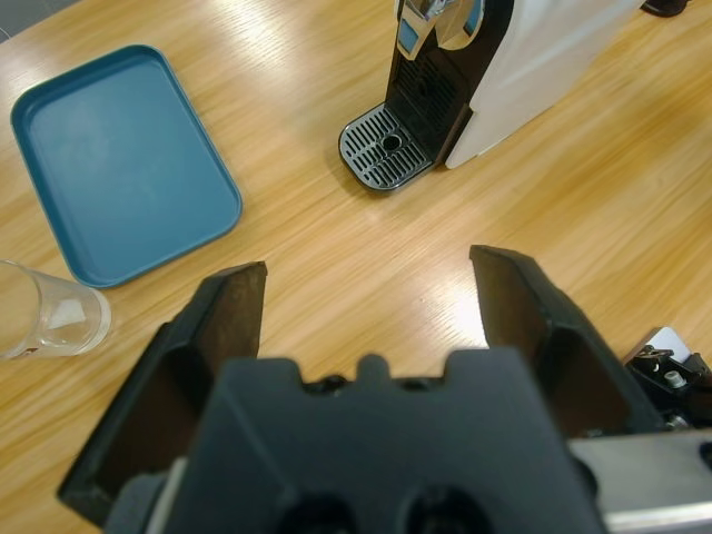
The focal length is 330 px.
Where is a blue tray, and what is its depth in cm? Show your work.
Pixel: (135, 186)
Edge pixels: (41, 203), (200, 125)
Span in the image = sqrt((200 - 41)**2 + (203 - 125)**2) = 177 px
True span ~ 17.1 cm
Distance = focal length * true span / span in the image = 330 * 17.1 / 177 = 31.9 cm
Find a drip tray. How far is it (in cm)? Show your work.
Pixel: (384, 156)
Edge pixels: (357, 119), (404, 182)
Span in the image = sqrt((404 - 357)**2 + (182 - 119)**2) = 79 px
True span ~ 8.3 cm
Distance = focal length * true span / span in the image = 330 * 8.3 / 79 = 34.7 cm
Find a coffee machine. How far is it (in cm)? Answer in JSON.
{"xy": [478, 66], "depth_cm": 22.2}
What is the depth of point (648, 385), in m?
0.317
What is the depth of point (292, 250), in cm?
33.5
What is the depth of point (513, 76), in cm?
23.9
